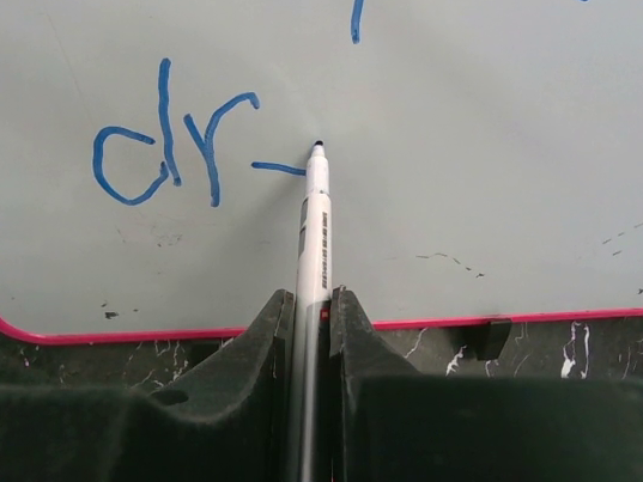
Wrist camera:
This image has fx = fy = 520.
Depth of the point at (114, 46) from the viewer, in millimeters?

163 millimeters

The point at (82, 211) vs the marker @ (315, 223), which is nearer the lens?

The marker @ (315, 223)

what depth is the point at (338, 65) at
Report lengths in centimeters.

17.6 centimeters

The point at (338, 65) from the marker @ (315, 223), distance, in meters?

0.058 meters

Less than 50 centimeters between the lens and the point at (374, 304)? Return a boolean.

True

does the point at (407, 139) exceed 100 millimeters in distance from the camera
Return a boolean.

True

